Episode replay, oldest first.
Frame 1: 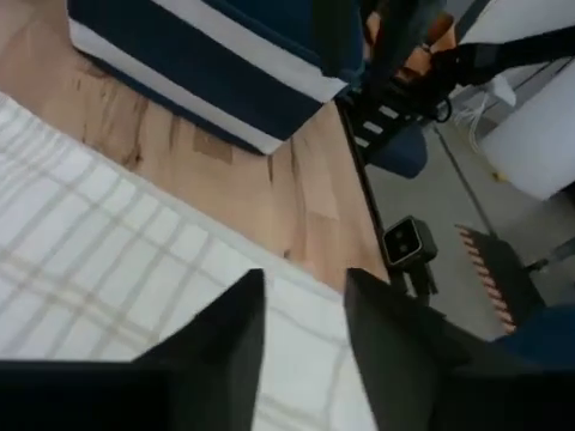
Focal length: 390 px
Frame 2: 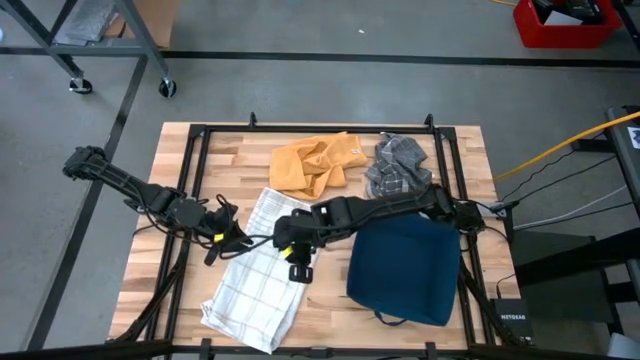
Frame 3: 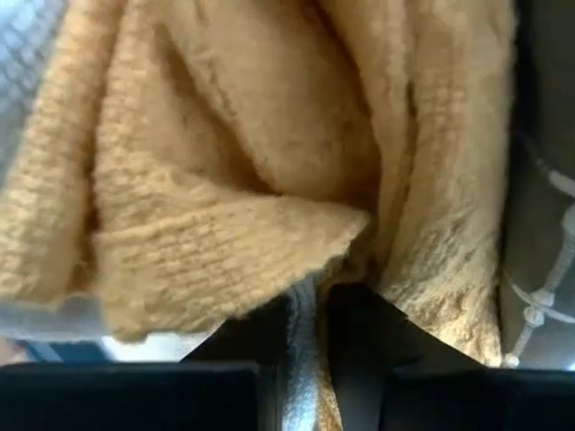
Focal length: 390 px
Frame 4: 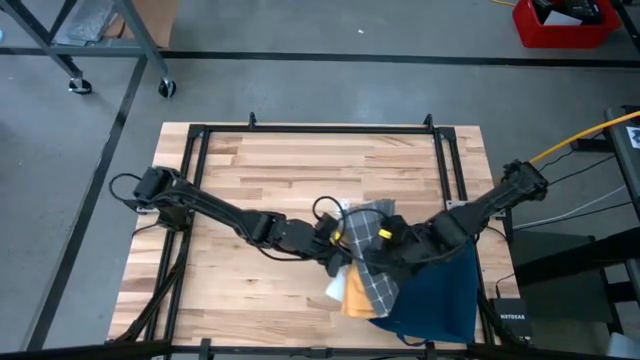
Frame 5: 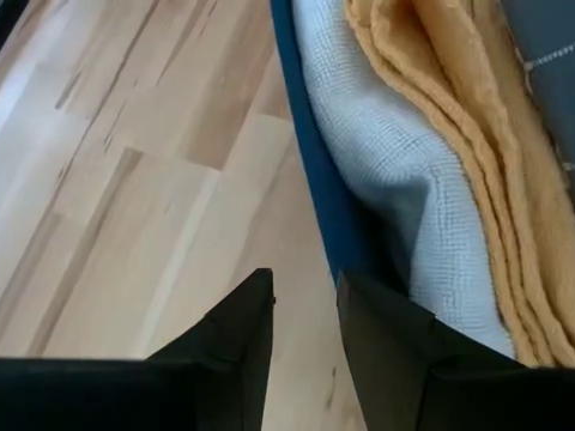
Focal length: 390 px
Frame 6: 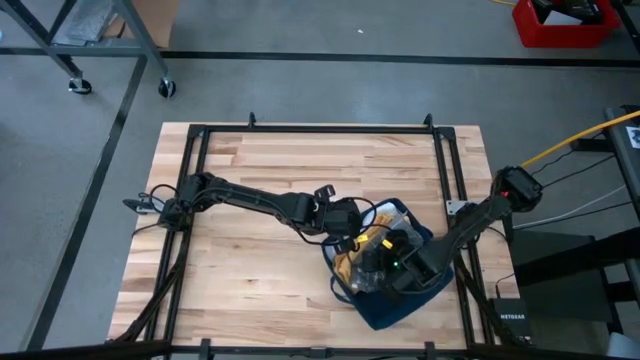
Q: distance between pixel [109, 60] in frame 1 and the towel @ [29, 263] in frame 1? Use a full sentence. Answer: Measured point to point, pixel [109, 60] in frame 1 and the towel @ [29, 263] in frame 1 are 0.241 meters apart.
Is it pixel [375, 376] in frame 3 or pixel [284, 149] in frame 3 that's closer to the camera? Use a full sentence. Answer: Comparing how far pixel [375, 376] in frame 3 and pixel [284, 149] in frame 3 are from the camera, the nearer is pixel [375, 376] in frame 3.
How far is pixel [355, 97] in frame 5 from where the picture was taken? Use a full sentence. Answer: Pixel [355, 97] in frame 5 has a depth from the camera of 0.161 meters.
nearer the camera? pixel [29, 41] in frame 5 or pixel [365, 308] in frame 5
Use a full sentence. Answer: Checking pixel [29, 41] in frame 5 against pixel [365, 308] in frame 5, the one with less depth is pixel [365, 308] in frame 5.
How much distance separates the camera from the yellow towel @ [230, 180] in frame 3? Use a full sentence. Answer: The distance between the lens and the yellow towel @ [230, 180] in frame 3 is 0.088 meters.
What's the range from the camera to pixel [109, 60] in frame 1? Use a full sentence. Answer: The estimated depth of pixel [109, 60] in frame 1 from the camera is 0.382 meters.
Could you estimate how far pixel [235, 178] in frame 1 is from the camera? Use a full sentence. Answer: The camera is separated from pixel [235, 178] in frame 1 by 0.396 meters.
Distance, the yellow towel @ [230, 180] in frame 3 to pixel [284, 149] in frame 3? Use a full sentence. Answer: The vector from the yellow towel @ [230, 180] in frame 3 to pixel [284, 149] in frame 3 has a length of 0.014 meters.
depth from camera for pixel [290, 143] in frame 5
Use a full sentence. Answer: The distance from the camera to pixel [290, 143] in frame 5 comes out to 0.294 meters.
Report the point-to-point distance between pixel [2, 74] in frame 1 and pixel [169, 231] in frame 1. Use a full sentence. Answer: Pixel [169, 231] in frame 1 lies at a distance from pixel [2, 74] in frame 1 of about 0.207 meters.
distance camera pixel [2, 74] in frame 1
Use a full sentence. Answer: By my estimate, pixel [2, 74] in frame 1 is 0.322 meters from the camera.
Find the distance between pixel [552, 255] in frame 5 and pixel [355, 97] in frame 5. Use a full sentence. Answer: The vector from pixel [552, 255] in frame 5 to pixel [355, 97] in frame 5 has a length of 0.108 meters.
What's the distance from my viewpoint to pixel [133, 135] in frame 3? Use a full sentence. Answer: The distance from the camera to pixel [133, 135] in frame 3 comes out to 0.077 meters.
